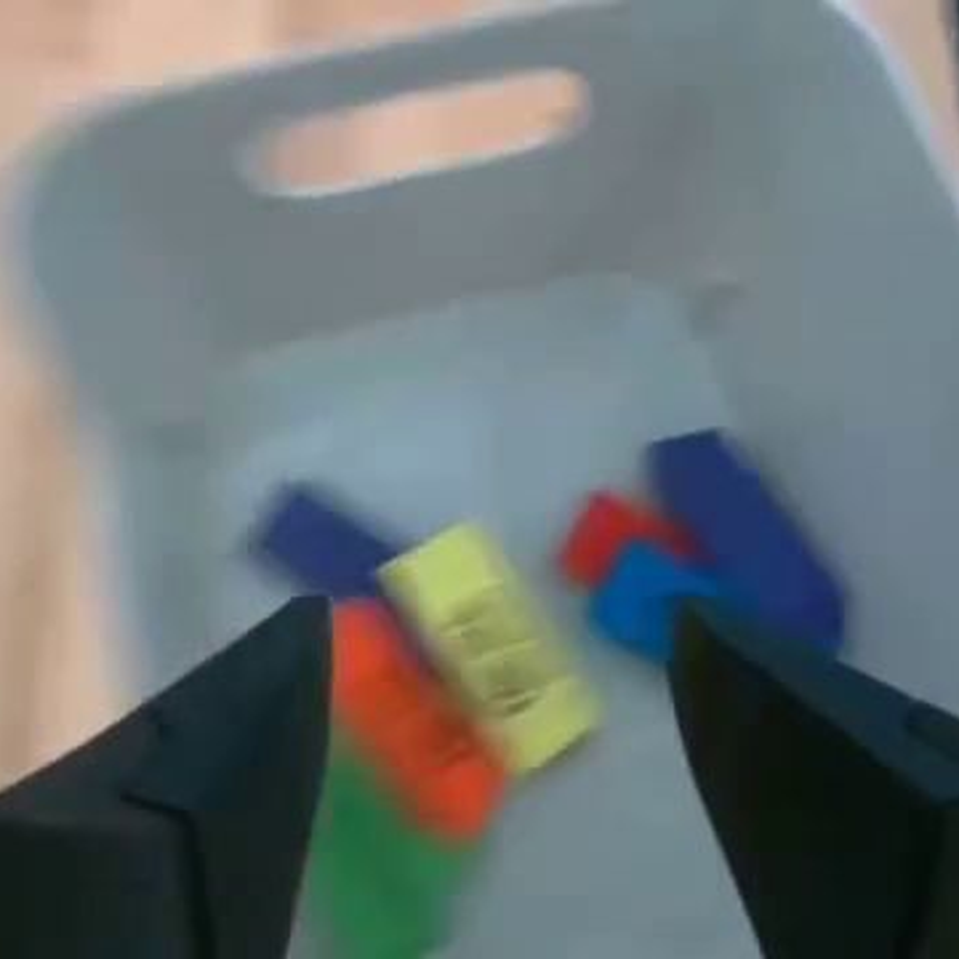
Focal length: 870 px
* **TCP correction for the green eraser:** Left by 0.018 m, then down by 0.068 m
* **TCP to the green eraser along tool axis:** 0.032 m
